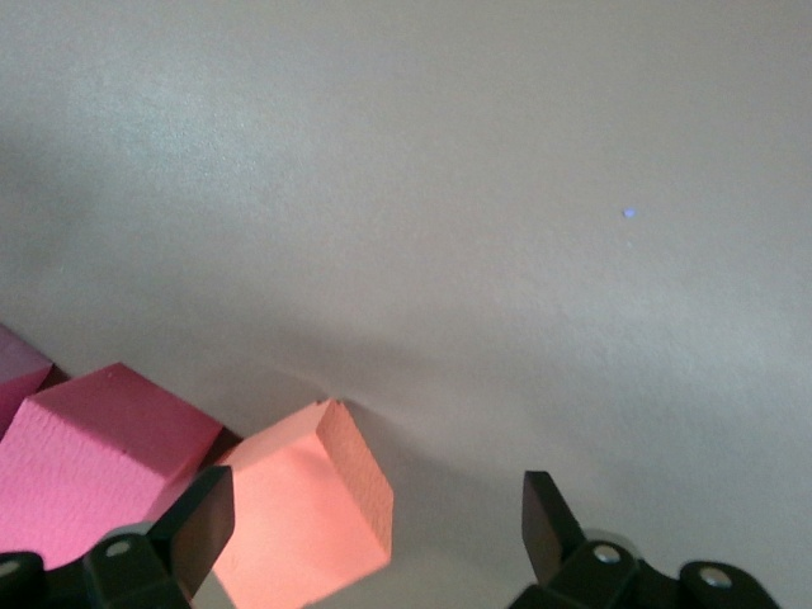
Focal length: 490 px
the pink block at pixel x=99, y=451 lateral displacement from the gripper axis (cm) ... left 10.6
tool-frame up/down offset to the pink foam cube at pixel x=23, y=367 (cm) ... up 3.0
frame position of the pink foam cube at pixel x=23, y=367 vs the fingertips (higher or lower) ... higher
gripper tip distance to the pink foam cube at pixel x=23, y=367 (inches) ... 7.2
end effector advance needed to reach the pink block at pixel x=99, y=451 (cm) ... 1.9
